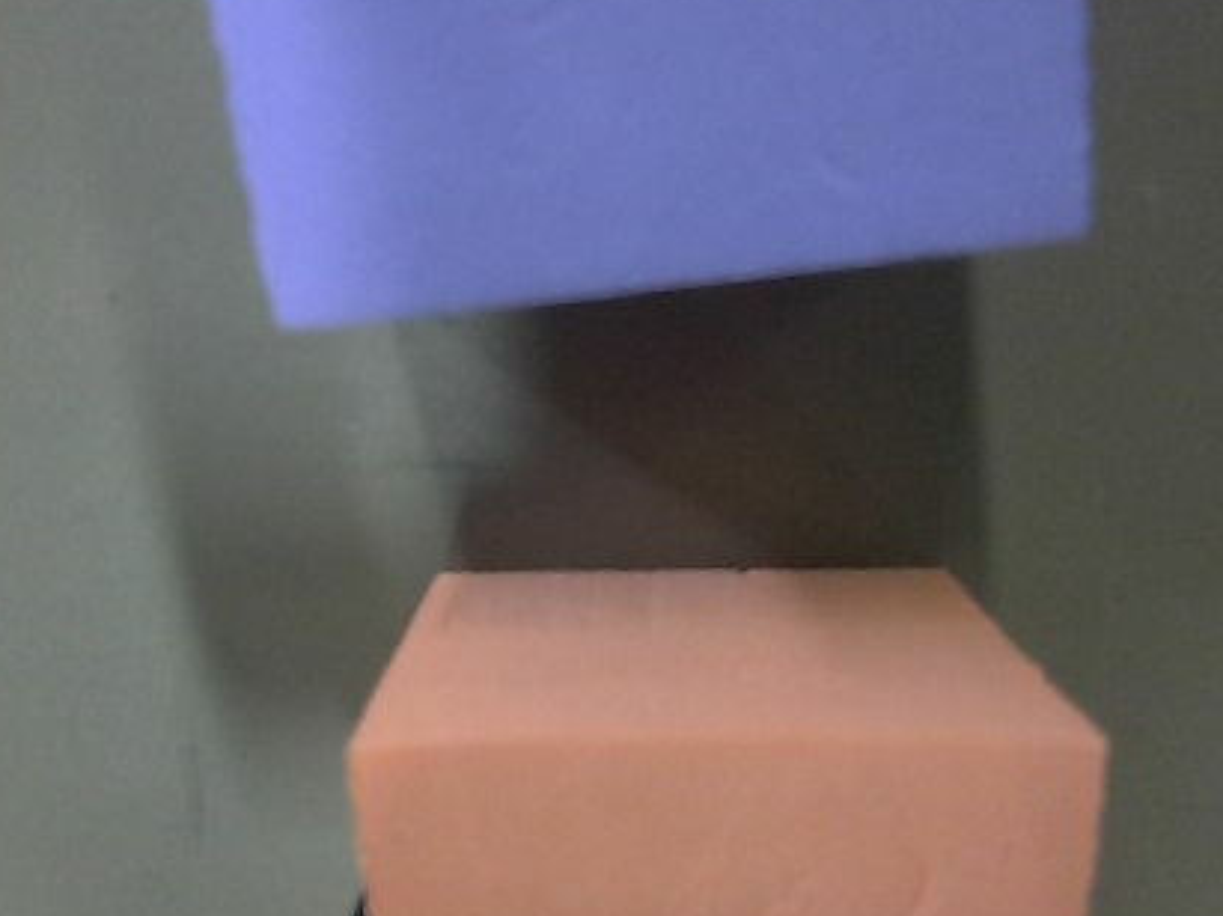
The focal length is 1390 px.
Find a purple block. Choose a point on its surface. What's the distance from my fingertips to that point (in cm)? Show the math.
Where the fingertips would meet: pixel (704, 907), depth ≈ 15.9 cm
Purple block: pixel (531, 81), depth ≈ 9.6 cm
Forward = object depth - fingertip depth = 9.6 - 15.9 = -6.3 cm
Right of the fingertips ≈ -1.7 cm
Down from the fingertips ≈ -7.2 cm
Total distance = sqrt(forward^2 + right^2 + down^2) = sqrt((-6.3)^2 + (-1.7)^2 + (-7.2)^2) = 9.7 cm
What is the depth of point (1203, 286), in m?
0.162
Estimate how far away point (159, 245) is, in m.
0.159
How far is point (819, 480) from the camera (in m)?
0.167
